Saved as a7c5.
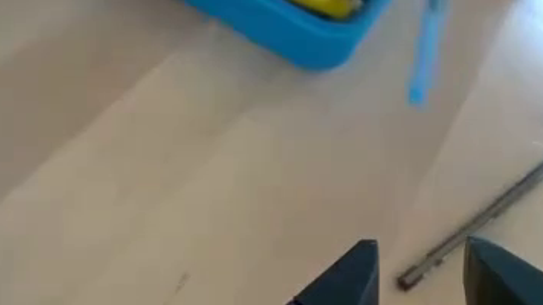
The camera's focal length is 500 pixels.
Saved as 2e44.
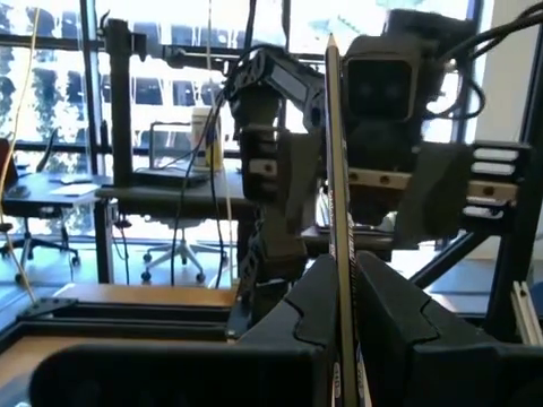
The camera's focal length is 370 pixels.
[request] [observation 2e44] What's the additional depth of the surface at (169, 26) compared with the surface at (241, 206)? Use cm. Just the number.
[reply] 218.0
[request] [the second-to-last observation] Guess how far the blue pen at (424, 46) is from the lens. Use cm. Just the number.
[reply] 30.6
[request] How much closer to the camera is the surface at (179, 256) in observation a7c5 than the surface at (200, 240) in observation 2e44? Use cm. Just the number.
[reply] 273.3
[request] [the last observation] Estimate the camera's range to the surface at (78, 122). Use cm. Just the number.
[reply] 319.0
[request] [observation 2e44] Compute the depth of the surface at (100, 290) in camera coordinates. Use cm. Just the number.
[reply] 67.5
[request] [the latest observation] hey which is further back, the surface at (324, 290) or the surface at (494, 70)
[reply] surface at (494, 70)
